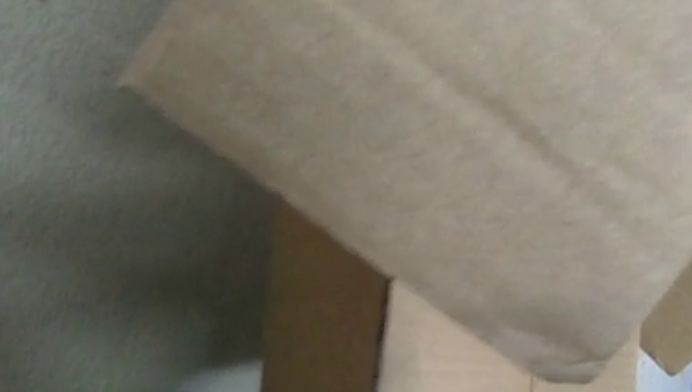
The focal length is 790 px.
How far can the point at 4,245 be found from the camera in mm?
112

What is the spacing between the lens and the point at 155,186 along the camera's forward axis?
0.433 ft

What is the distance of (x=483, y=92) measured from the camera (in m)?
0.073

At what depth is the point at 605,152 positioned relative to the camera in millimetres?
74

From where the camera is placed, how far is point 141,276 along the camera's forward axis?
132 mm

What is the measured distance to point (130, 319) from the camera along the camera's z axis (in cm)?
13.1

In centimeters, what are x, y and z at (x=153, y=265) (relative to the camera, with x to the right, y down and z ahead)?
(-3.2, 1.2, 13.4)

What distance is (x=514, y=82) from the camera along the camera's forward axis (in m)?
0.073

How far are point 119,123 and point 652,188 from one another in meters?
0.082

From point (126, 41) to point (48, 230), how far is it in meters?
0.031

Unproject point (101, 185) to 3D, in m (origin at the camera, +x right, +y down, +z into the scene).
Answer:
(-0.037, -0.001, 0.123)

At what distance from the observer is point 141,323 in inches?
5.25

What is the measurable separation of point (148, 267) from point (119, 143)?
0.83 inches

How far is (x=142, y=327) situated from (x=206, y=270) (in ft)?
0.053

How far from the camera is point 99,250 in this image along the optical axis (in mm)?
125

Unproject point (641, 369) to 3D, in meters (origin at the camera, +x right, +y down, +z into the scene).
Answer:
(0.174, 0.101, 0.440)
